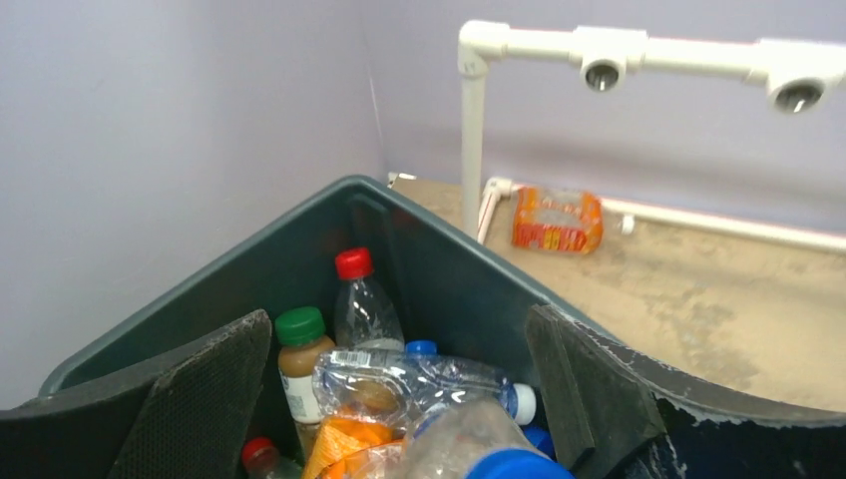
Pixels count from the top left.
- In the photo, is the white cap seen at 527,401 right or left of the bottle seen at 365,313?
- Right.
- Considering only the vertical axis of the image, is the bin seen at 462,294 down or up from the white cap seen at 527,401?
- Up.
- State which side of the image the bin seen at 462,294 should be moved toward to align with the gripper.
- Left.
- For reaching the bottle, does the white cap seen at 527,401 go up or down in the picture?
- Up.
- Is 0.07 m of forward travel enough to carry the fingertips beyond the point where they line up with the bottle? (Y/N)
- N.
